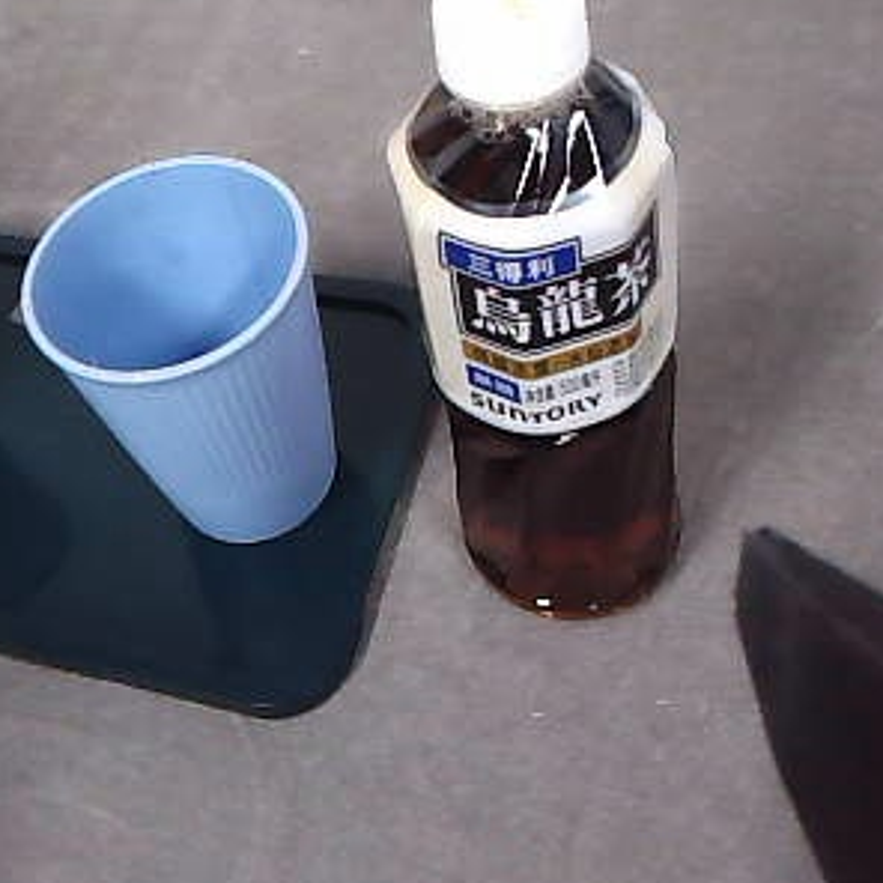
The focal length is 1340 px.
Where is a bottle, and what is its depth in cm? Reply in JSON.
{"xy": [532, 168], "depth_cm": 27.7}
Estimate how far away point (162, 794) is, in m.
0.39
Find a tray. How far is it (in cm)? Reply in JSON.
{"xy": [1, 529], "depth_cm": 45.2}
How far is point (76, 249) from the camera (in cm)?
39.7
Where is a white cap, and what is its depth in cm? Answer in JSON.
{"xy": [511, 7], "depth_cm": 26.8}
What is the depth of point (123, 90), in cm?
59.6
